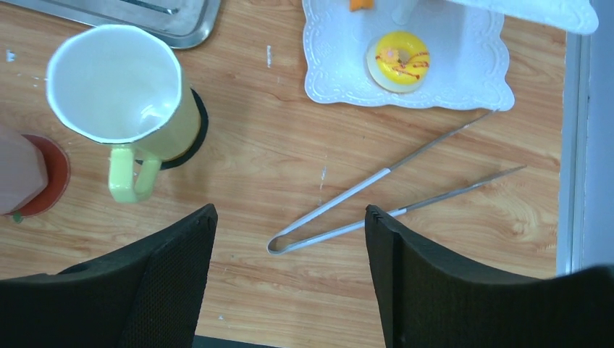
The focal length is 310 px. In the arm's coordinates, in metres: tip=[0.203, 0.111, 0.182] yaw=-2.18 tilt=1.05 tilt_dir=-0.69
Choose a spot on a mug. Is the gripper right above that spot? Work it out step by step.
Mug: pixel (120, 98)
Spot straight below the gripper: (273, 221)
Gap right in the image ~ -0.136 m
Gap up in the image ~ 0.102 m
Image right, in the arm's axes = (cos(yaw), sin(yaw)) = (cos(-2.18), sin(-2.18)) = (-0.572, -0.820)
Image up, in the arm's axes = (-sin(yaw), cos(yaw)) = (0.820, -0.572)
Move = gap right * image right + gap up * image up = -0.136 * (-0.572, -0.820) + 0.102 * (0.820, -0.572) = (0.161, 0.053) m
Target = tip + move = (0.203, 0.111) + (0.161, 0.053) = (0.364, 0.164) m
Distance to move = sqrt(0.161**2 + 0.053**2) = 0.169 m
Lined up (within 0.02 m)? 0.169 >= 0.02, so no
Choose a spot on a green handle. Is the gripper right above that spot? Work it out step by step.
Green handle: pixel (129, 192)
Spot straight below the gripper: (273, 221)
Gap right in the image ~ -0.103 m
Gap up in the image ~ 0.016 m
Image right, in the arm's axes = (cos(yaw), sin(yaw)) = (cos(-2.18), sin(-2.18)) = (-0.572, -0.820)
Image up, in the arm's axes = (-sin(yaw), cos(yaw)) = (0.820, -0.572)
Move = gap right * image right + gap up * image up = -0.103 * (-0.572, -0.820) + 0.016 * (0.820, -0.572) = (0.072, 0.075) m
Target = tip + move = (0.203, 0.111) + (0.072, 0.075) = (0.275, 0.186) m
Distance to move = sqrt(0.072**2 + 0.075**2) = 0.104 m
Lined up (within 0.02 m)? 0.104 >= 0.02, so no
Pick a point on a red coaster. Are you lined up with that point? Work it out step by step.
Red coaster: pixel (54, 156)
Spot straight below the gripper: (273, 221)
Gap right in the image ~ -0.211 m
Gap up in the image ~ 0.060 m
Image right, in the arm's axes = (cos(yaw), sin(yaw)) = (cos(-2.18), sin(-2.18)) = (-0.572, -0.820)
Image up, in the arm's axes = (-sin(yaw), cos(yaw)) = (0.820, -0.572)
Move = gap right * image right + gap up * image up = -0.211 * (-0.572, -0.820) + 0.060 * (0.820, -0.572) = (0.170, 0.139) m
Target = tip + move = (0.203, 0.111) + (0.170, 0.139) = (0.373, 0.250) m
Distance to move = sqrt(0.170**2 + 0.139**2) = 0.220 m
Lined up (within 0.02 m)? 0.220 >= 0.02, so no
